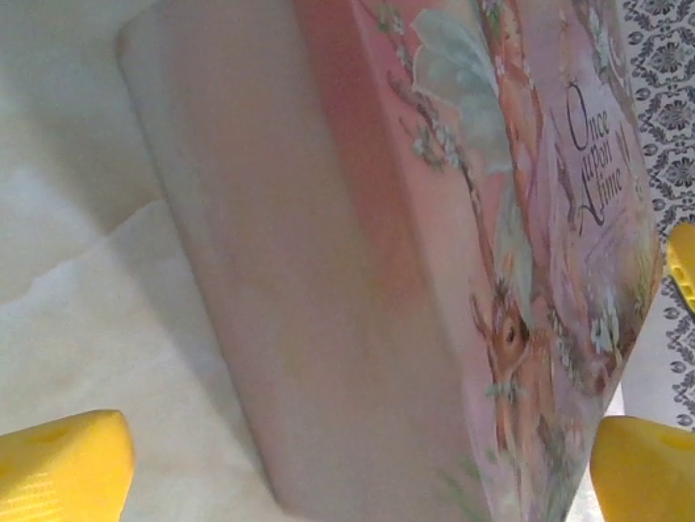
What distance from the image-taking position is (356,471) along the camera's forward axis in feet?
0.48

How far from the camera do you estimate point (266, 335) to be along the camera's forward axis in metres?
0.15

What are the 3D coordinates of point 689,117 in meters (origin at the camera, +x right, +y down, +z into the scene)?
(0.352, -0.147, 0.519)

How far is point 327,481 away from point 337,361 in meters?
0.05

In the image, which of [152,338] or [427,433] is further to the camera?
[152,338]

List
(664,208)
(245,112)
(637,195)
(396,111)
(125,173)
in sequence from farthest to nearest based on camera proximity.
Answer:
(664,208), (637,195), (125,173), (245,112), (396,111)

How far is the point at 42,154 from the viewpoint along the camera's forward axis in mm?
132

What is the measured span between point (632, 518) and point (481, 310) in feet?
0.17

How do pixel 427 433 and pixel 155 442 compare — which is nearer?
pixel 427 433

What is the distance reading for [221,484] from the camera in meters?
0.17

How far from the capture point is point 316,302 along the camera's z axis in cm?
13.3

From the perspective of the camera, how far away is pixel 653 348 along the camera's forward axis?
56.8 centimetres

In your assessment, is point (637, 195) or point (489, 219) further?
point (637, 195)

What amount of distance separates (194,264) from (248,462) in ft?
0.22

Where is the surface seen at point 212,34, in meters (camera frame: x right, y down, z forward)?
(-0.033, -0.055, 0.125)

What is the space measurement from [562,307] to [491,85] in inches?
2.96

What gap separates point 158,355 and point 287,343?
39mm

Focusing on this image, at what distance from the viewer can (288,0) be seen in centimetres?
10.9

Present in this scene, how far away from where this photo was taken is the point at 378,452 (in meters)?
0.14

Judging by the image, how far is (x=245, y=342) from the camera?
15.9cm

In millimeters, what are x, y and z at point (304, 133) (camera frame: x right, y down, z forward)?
(-10, -29, 117)

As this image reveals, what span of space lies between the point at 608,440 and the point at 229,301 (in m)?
0.11

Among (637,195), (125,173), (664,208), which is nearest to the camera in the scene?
(125,173)
